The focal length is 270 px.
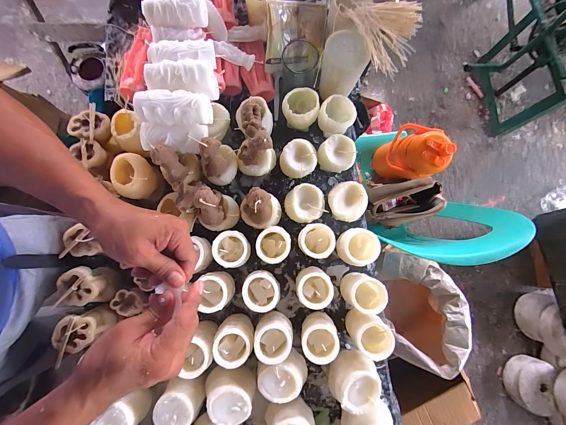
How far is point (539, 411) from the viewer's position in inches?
42.02

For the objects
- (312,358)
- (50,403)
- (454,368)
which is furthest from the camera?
(454,368)

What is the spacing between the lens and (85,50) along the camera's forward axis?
1.160 metres

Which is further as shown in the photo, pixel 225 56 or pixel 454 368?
pixel 454 368

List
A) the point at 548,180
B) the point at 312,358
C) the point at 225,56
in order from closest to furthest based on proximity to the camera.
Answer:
the point at 312,358, the point at 225,56, the point at 548,180

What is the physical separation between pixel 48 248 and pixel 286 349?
1.461 feet

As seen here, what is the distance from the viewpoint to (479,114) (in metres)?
1.371

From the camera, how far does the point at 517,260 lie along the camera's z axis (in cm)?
127.1

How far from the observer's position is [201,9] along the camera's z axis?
0.491 metres

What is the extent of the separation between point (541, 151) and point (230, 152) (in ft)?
5.577

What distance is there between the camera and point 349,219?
1.680ft

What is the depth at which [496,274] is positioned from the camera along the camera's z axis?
1.239 meters

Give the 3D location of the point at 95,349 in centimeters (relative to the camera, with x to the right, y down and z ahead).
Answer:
(-18.6, 13.7, 26.6)

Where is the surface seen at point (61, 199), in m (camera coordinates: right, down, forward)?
(-0.246, -0.015, 0.297)

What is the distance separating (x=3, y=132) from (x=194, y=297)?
0.869 feet

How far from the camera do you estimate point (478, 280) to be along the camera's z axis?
1.227 m

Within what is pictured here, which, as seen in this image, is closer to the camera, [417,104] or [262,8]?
[262,8]

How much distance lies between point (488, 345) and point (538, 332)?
19.0 cm

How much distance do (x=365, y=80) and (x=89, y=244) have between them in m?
1.393

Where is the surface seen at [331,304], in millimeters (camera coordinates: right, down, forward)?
(99, 187, 541)

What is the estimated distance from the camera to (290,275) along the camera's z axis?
550 mm

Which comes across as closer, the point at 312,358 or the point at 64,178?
the point at 64,178

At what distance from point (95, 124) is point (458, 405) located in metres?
1.329
